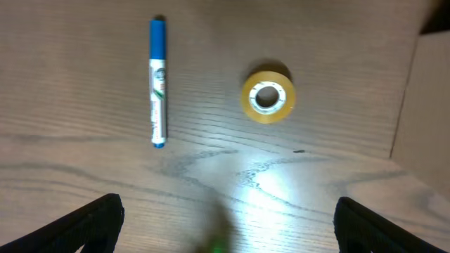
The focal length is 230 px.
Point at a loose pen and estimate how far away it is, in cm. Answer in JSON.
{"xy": [157, 83], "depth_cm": 24.7}
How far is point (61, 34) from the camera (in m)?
0.26
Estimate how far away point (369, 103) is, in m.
0.25
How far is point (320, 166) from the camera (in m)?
0.27
